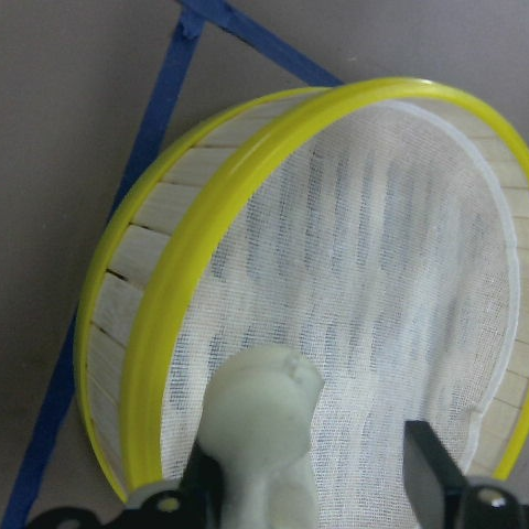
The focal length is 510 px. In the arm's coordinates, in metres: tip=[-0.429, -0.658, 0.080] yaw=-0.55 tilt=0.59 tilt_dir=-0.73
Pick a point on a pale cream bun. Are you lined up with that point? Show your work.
Pale cream bun: at (261, 430)
Going straight down, the gripper lands at: (203, 368)
Gap right in the picture ≈ -0.024 m (measured in the arm's xy plane; from this camera angle, the point appears right of the landing spot)
Gap up in the picture ≈ 0.018 m (measured in the arm's xy plane; from this camera angle, the point appears below the landing spot)
Picture right, in the arm's axes = (cos(yaw), sin(yaw)) = (cos(-0.55), sin(-0.55)) = (0.853, -0.523)
Picture up, in the arm's axes = (-sin(yaw), cos(yaw)) = (0.523, 0.853)
Move = gap right × picture right + gap up × picture up = -0.024 × (0.853, -0.523) + 0.018 × (0.523, 0.853) = (-0.011, 0.028) m
New position = tip + move = (-0.429, -0.658) + (-0.011, 0.028) = (-0.440, -0.630) m
Distance to move = √((-0.011)² + 0.028²) = 0.030 m
Lined up (within 0.02 m)? 0.030 ≥ 0.02, so no
